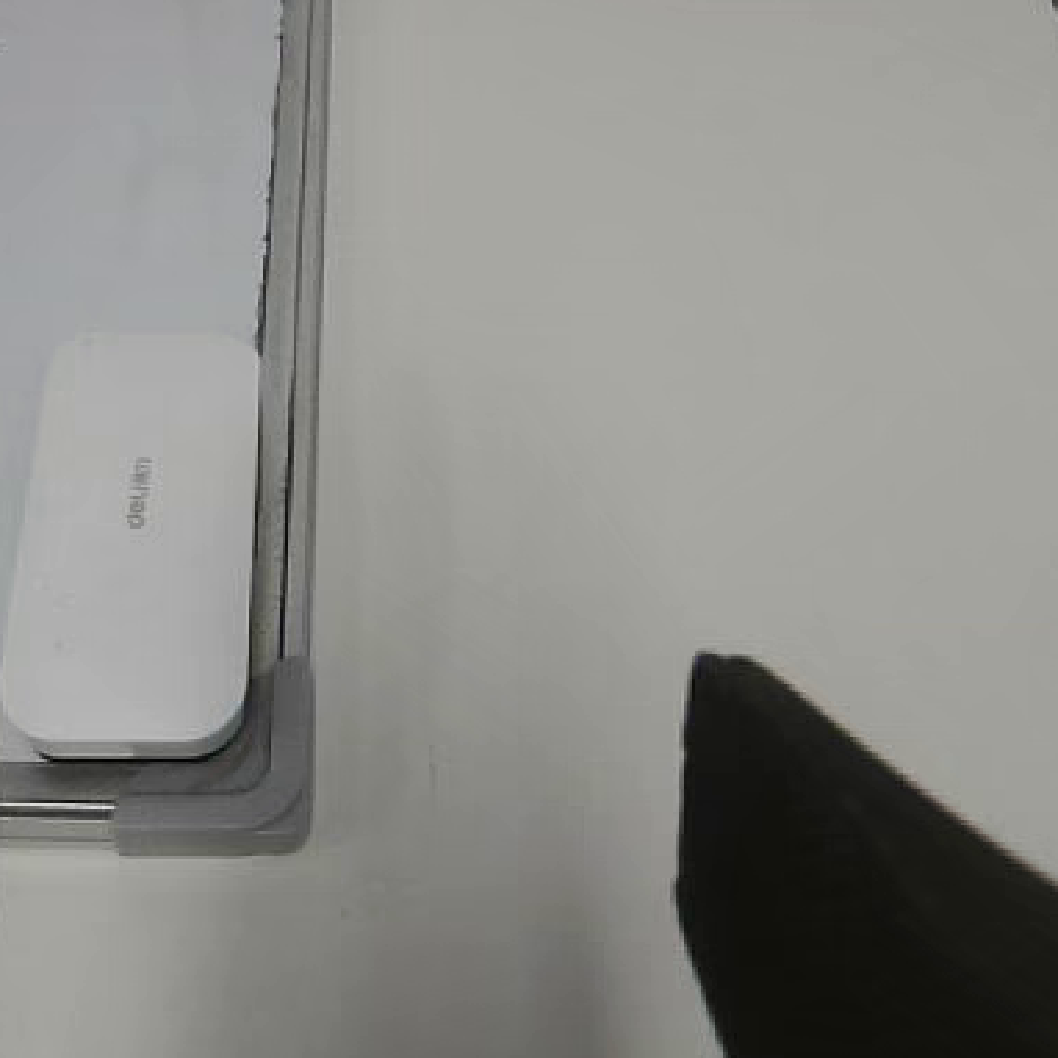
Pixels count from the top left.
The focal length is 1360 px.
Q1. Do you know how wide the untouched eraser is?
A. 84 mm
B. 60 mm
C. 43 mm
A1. B.

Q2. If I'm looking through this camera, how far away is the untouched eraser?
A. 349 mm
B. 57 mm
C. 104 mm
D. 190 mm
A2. A.

